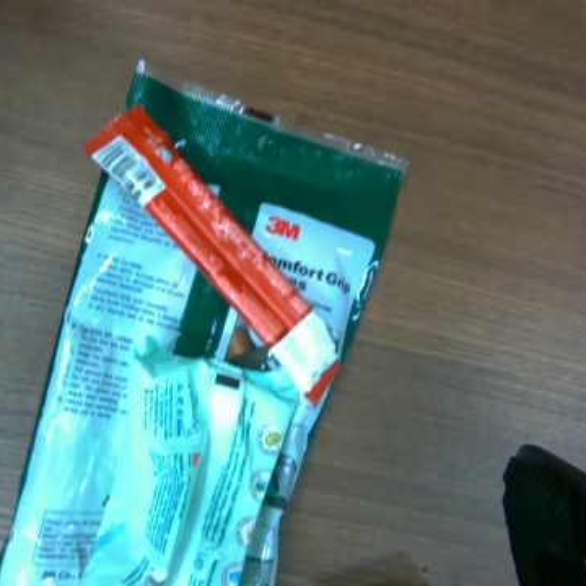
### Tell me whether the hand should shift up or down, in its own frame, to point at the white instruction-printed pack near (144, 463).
Down

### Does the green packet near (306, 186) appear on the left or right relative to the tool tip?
Right

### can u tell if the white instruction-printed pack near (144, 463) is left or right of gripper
Left

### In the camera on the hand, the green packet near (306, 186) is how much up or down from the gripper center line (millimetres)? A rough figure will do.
Up 6 mm

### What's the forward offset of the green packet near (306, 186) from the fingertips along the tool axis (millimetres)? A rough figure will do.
183 mm

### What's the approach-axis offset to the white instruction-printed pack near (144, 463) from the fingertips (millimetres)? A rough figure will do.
90 mm

